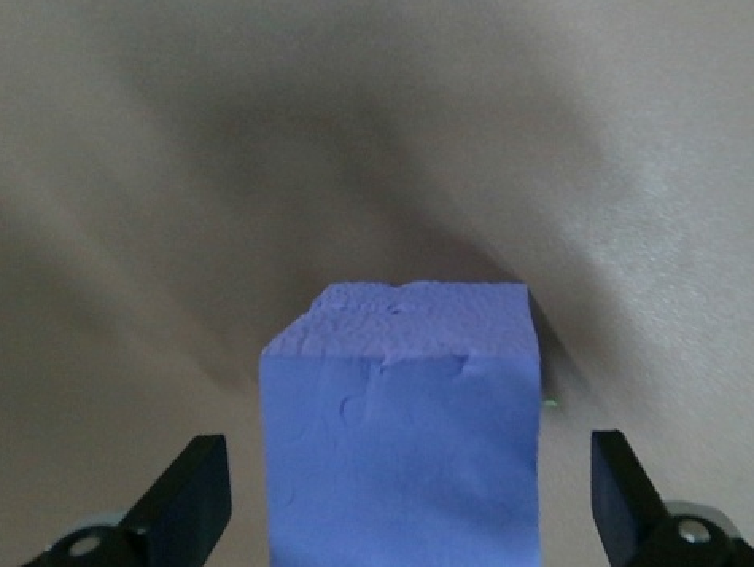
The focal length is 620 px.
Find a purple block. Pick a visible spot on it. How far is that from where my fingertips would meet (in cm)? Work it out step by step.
Where the fingertips would meet: pixel (411, 440), depth ≈ 16.4 cm
Purple block: pixel (401, 392), depth ≈ 12.5 cm
Forward = object depth - fingertip depth = 12.5 - 16.4 = -3.9 cm
Right of the fingertips ≈ 0.1 cm
Down from the fingertips ≈ -2.4 cm
Straight-line distance = √(forward² + right² + down²) = √((-3.9)² + 0.1² + (-2.4)²) = 4.6 cm
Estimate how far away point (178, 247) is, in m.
0.183
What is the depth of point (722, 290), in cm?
17.3
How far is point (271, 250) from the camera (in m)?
0.181
